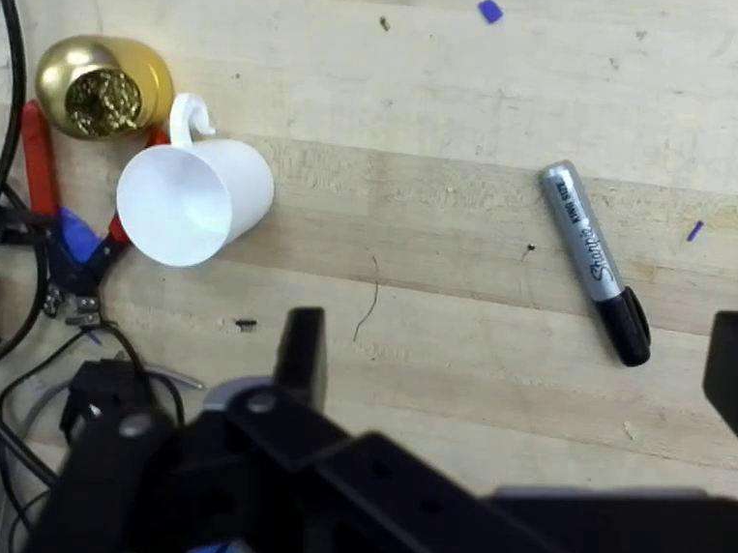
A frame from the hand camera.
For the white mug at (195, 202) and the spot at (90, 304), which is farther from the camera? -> spot at (90, 304)
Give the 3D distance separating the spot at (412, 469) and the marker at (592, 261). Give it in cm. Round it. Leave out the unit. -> 37
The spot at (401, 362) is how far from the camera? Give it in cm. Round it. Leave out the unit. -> 50
